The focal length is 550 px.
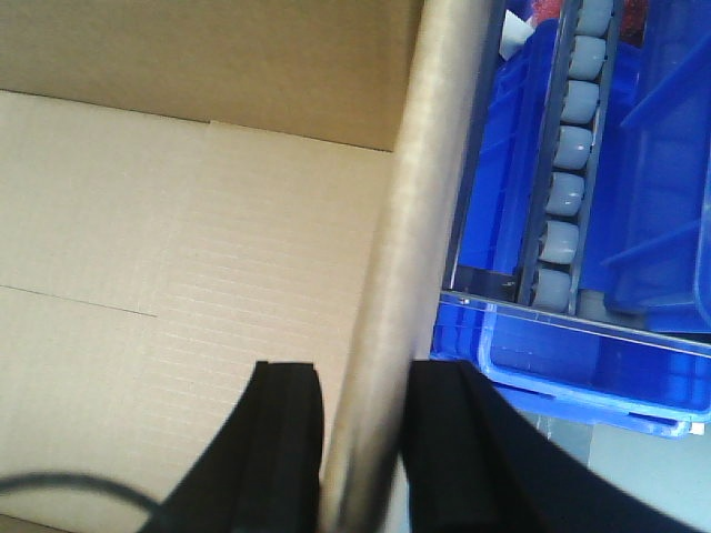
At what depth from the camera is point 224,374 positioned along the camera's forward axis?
31.5cm

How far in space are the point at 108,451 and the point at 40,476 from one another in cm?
4.0

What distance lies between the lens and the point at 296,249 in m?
0.326

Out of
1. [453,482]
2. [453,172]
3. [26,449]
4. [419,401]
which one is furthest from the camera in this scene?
[26,449]

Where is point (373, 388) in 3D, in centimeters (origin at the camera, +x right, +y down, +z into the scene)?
(0.4, 2.5, 9.7)

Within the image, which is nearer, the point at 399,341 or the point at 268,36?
the point at 399,341

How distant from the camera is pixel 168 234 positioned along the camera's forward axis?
332mm

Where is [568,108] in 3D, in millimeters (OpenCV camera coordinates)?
(160, -105, 408)

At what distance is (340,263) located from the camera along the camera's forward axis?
12.77 inches

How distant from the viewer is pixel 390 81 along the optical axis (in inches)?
9.77

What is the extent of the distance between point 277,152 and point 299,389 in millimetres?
252

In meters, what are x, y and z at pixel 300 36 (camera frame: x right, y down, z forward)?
(-0.022, -0.088, 0.225)

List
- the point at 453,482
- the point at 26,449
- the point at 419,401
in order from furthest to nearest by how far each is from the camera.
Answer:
the point at 26,449
the point at 419,401
the point at 453,482

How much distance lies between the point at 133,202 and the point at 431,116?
273 millimetres

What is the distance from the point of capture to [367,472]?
3.65 inches

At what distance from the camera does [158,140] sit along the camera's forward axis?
34.4 centimetres

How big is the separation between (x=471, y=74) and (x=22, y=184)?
12.63 inches

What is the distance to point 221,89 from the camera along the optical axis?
0.292m

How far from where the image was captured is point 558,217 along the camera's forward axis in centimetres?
38.7

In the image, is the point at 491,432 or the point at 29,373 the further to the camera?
the point at 29,373

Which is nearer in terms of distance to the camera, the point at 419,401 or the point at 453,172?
the point at 419,401

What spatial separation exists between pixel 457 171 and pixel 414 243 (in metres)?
0.027

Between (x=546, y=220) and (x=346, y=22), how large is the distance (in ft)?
0.794
